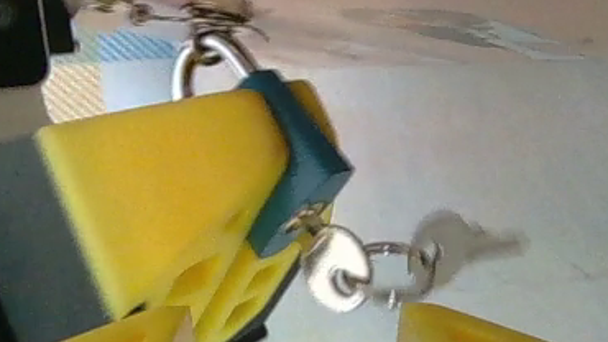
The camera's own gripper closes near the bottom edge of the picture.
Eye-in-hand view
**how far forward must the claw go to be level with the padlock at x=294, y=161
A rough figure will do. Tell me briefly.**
Roughly 1 inch.

